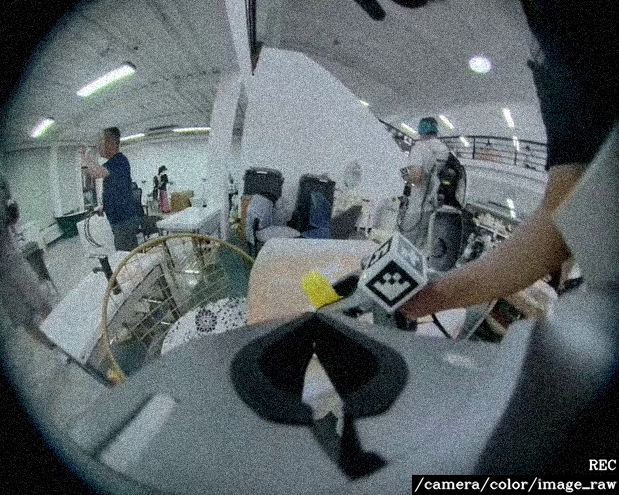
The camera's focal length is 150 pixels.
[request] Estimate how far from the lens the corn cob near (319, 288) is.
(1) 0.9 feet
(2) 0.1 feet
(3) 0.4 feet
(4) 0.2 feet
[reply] 1
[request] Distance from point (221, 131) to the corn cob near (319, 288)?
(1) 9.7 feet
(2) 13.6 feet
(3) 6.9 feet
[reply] 3
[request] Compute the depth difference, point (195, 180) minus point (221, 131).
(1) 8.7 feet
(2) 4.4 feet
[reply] 1
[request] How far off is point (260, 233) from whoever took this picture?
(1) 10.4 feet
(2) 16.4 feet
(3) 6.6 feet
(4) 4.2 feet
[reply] 4
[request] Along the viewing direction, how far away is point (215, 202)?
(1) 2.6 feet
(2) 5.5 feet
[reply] 2
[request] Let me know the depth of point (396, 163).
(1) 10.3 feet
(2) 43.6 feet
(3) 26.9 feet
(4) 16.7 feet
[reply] 1
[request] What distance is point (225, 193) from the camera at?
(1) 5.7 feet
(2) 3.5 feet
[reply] 1
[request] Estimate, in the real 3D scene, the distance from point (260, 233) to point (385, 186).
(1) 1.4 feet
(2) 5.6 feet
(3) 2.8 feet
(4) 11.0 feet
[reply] 4
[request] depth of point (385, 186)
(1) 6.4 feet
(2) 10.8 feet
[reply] 2
